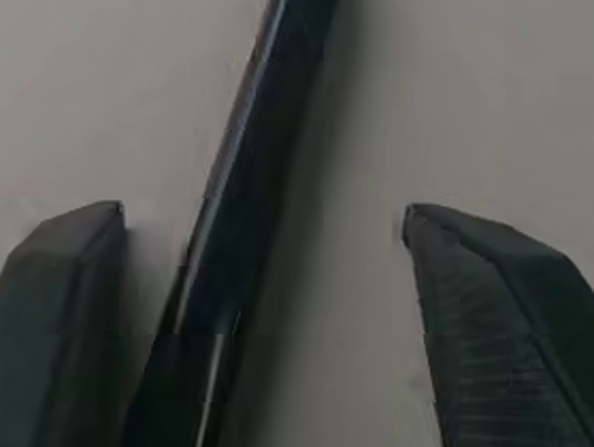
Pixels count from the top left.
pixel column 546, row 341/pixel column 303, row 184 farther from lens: pixel column 303, row 184
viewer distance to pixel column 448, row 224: 0.097 metres
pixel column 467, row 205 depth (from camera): 0.103 metres
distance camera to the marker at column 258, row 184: 0.096 metres
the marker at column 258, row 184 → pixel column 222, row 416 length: 0.026 metres
